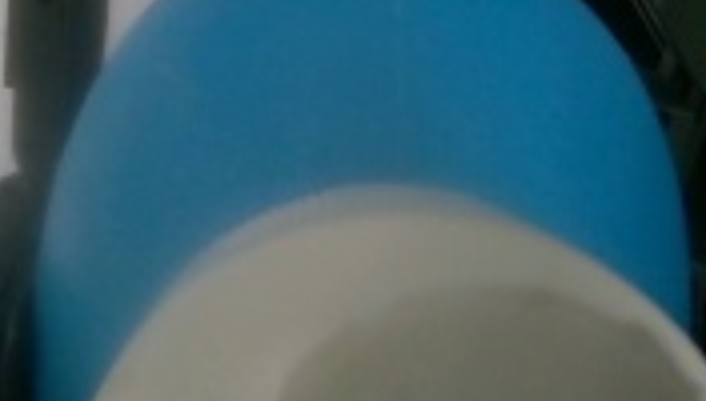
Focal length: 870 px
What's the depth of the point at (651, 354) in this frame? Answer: I'd say 2.3 inches.
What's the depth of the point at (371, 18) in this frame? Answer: I'd say 3.0 inches.
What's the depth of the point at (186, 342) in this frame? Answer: I'd say 2.2 inches.
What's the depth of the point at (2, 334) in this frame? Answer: I'd say 2.9 inches.
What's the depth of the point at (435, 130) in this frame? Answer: I'd say 2.8 inches.
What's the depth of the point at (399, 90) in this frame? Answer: I'd say 2.8 inches.
